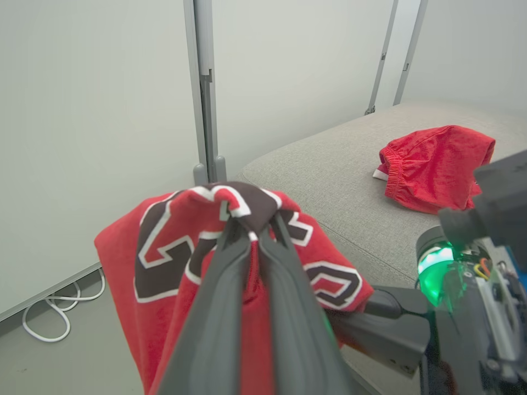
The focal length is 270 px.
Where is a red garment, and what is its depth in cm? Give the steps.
Pixel: (431, 159)
Endpoints: (421, 211), (442, 126)
Size in pixels = √((442 - 421)² + (211 - 126)²) = 88 px
Actual size ≈ 13.2 cm
Distance from the camera = focal length · actual size / size in pixels = 270 · 13.2 / 88 = 40.5 cm
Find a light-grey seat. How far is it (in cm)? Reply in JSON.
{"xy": [319, 169], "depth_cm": 53.6}
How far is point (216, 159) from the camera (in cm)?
84.2
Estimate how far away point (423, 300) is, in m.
0.133
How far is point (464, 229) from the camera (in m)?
0.097
